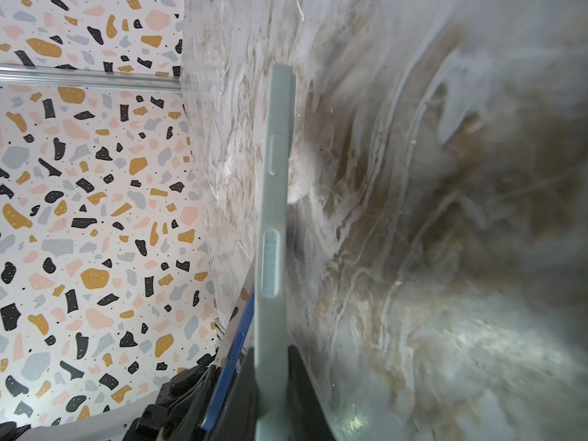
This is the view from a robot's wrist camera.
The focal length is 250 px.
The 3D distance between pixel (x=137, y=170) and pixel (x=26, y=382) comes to 560 mm.
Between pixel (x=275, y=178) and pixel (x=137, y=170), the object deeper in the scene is pixel (x=137, y=170).
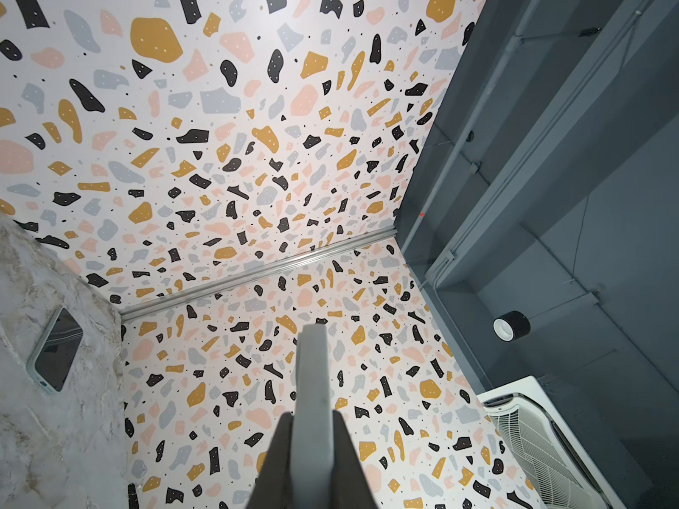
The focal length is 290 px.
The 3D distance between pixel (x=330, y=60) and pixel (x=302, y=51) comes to 62 mm.
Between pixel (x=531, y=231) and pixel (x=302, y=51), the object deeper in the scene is pixel (x=531, y=231).
